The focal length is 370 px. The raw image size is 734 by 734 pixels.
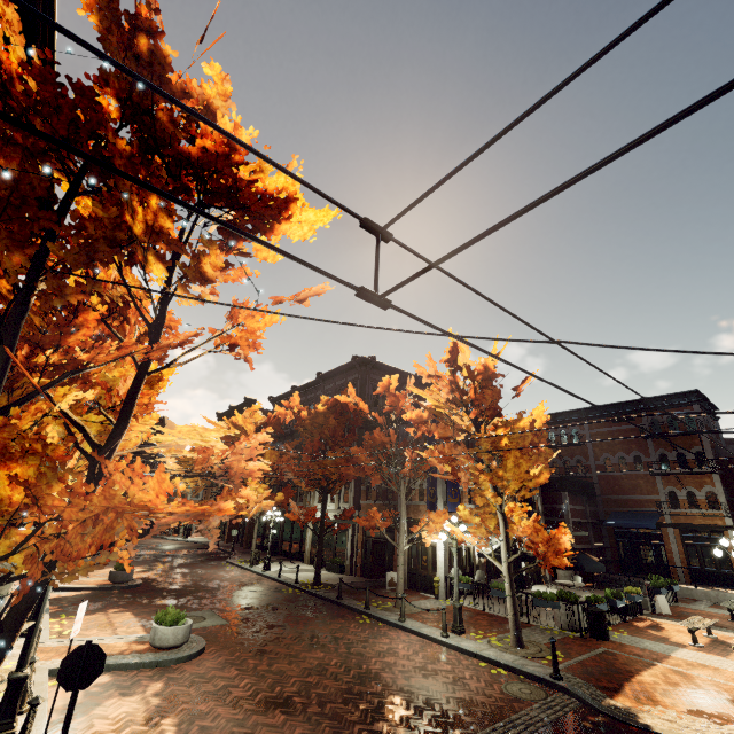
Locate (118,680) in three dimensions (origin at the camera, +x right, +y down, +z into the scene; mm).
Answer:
(-5613, 7091, 8297)

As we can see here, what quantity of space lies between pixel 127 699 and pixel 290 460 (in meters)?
20.0

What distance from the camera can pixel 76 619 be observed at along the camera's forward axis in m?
6.07

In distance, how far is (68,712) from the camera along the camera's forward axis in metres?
4.17

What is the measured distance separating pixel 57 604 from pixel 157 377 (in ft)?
36.5

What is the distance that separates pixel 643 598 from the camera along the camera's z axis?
17.4 metres

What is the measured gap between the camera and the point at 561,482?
25.7 m

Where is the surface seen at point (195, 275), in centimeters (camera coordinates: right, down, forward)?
(-246, -131, 527)

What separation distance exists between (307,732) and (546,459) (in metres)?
9.35

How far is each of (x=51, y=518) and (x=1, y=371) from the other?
202 centimetres

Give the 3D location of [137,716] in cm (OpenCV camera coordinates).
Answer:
(-437, 663, 697)

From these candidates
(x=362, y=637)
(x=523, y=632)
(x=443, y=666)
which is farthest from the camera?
(x=523, y=632)

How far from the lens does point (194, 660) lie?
31.5 ft

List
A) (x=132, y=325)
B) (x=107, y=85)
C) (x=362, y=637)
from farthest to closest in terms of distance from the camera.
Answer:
(x=362, y=637) > (x=132, y=325) > (x=107, y=85)

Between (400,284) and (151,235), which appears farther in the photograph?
(151,235)

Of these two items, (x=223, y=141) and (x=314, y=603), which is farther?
(x=314, y=603)

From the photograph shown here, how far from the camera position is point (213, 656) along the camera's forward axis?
988 centimetres

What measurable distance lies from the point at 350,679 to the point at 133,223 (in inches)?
423

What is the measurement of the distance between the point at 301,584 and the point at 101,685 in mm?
12027

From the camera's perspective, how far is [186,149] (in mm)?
5047

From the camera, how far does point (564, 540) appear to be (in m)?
10.7

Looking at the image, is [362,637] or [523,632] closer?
[362,637]

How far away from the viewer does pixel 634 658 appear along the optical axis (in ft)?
36.1
